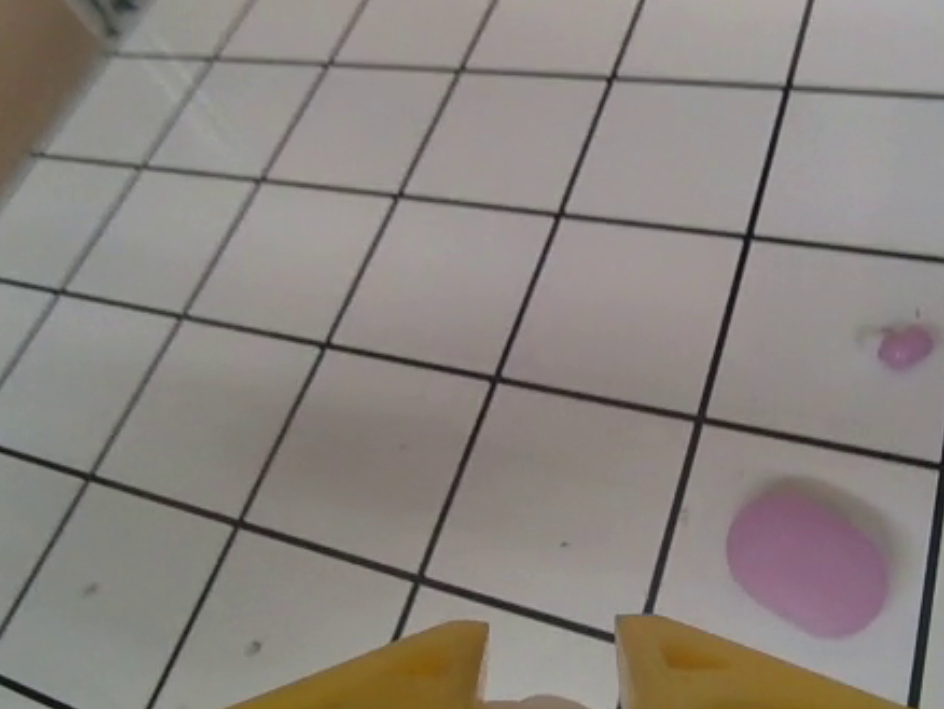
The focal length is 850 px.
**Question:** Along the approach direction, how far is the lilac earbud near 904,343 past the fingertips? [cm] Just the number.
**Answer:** 25.2

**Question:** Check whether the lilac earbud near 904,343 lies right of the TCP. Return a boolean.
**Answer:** true

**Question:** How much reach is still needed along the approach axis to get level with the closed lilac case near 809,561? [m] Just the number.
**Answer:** 0.186

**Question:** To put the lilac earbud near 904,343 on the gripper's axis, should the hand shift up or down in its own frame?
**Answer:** down

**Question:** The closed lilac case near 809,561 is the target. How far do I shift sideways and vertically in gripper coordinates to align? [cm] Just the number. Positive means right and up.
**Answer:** [10.1, -14.4]

